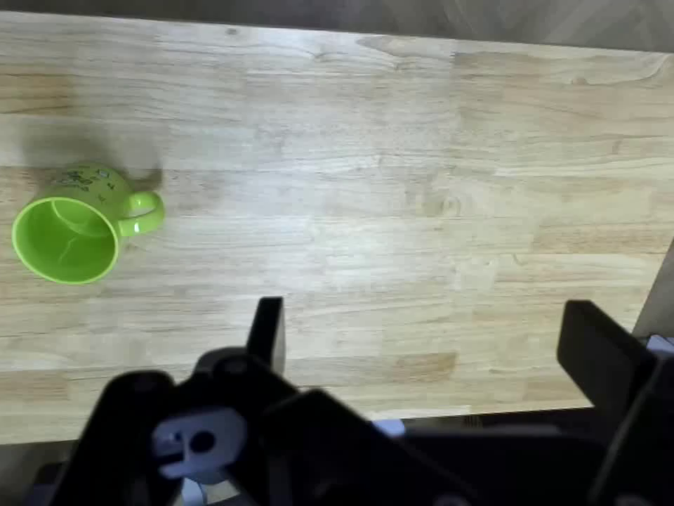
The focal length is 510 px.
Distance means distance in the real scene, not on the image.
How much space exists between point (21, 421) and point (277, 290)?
1.228 ft

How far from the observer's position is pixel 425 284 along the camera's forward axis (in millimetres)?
646

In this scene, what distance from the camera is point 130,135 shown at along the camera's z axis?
0.502 meters

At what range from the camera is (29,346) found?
0.599 meters

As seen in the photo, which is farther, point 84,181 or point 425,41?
point 425,41

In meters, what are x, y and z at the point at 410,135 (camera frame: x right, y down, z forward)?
(0.078, -0.124, 0.549)

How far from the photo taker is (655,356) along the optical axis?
0.126m

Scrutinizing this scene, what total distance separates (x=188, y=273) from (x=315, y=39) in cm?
28.7

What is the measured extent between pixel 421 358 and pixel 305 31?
0.442m

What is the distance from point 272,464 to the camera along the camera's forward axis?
3.79 inches

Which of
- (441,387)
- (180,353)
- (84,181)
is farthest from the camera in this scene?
(441,387)

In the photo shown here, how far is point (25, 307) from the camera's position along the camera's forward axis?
0.573 m

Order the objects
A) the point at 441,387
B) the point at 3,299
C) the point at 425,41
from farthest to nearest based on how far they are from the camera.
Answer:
the point at 441,387 → the point at 3,299 → the point at 425,41

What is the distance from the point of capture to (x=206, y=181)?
0.537m

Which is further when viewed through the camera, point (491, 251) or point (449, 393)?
point (449, 393)

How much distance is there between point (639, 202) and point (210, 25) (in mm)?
537

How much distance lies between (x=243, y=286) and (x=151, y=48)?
27.1cm

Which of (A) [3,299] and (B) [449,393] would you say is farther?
(B) [449,393]

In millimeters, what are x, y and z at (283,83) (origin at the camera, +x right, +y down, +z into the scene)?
(-52, -165, 502)

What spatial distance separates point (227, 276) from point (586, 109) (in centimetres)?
44.1

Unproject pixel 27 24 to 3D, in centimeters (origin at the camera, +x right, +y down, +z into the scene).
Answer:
(-26.9, -19.9, 44.4)

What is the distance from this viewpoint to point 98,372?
0.632m

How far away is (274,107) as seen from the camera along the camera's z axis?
512 millimetres
